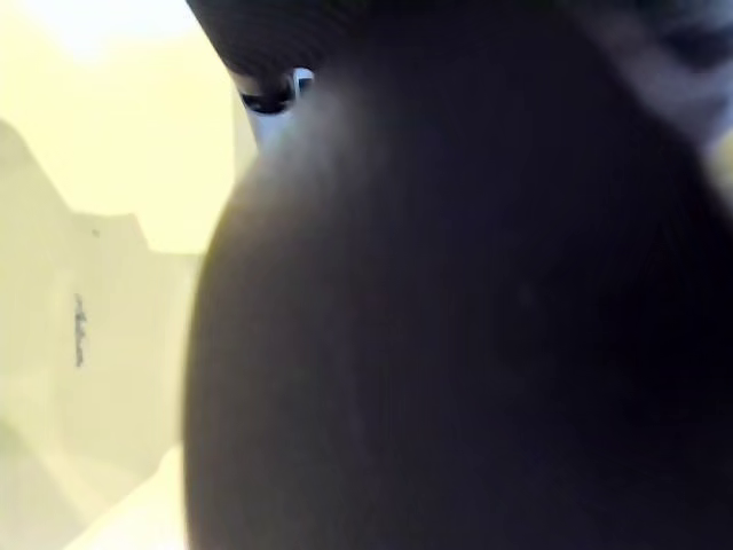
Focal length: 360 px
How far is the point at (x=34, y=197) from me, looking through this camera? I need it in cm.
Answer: Depth: 12.6 centimeters.
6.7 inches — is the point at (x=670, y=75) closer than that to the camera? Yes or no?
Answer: Yes
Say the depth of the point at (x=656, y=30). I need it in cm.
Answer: It's roughly 8.9 centimeters from the lens.
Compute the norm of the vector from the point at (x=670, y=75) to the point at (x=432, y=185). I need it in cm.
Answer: 8.3 centimeters or so.
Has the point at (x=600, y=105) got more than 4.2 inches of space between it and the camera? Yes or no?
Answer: No
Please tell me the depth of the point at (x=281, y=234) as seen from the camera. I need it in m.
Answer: The depth is 0.071 meters.
